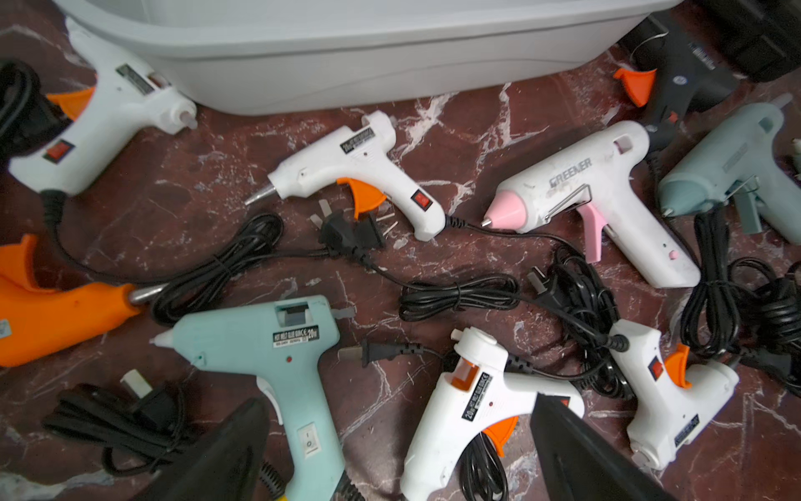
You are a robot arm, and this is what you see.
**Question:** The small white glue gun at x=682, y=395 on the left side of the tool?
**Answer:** no

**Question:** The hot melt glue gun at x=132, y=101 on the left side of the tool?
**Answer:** yes

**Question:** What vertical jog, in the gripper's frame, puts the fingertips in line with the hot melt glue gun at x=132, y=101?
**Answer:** up 8.6 centimeters

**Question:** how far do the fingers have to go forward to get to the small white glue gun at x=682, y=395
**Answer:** 7.5 centimeters

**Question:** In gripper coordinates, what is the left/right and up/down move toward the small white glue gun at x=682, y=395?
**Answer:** right 20.8 centimeters, down 9.5 centimeters

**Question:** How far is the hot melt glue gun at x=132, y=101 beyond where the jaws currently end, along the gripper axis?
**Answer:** 15.7 centimeters

